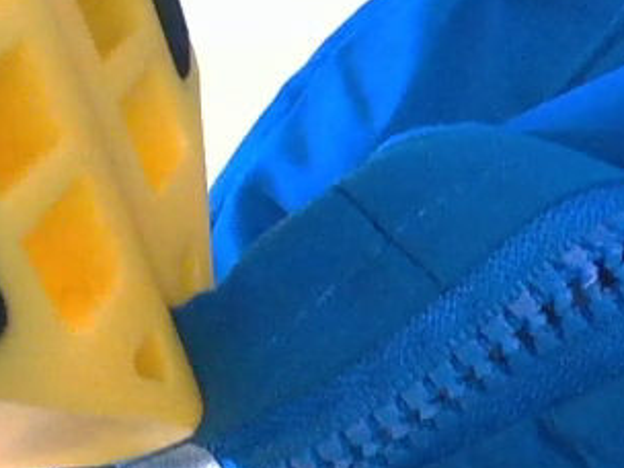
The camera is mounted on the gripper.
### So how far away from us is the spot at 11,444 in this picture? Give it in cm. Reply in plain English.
Approximately 6.6 centimeters.

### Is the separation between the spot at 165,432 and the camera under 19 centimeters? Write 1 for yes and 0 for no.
1

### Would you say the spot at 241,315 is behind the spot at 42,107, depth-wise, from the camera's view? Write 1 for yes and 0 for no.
1

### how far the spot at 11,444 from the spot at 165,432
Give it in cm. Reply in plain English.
About 1.7 centimeters apart.

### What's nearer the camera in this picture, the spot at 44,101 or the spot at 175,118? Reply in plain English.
The spot at 44,101 is nearer.

